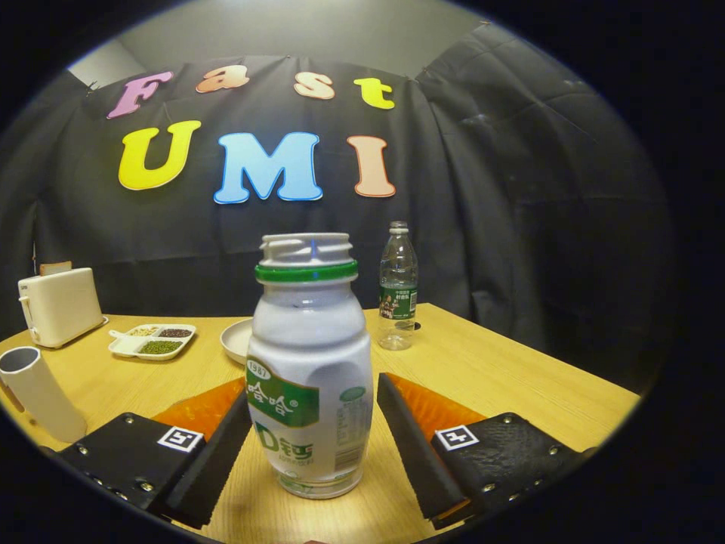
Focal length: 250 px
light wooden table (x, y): (497, 370)
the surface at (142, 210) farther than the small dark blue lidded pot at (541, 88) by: not found
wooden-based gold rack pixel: not in this picture
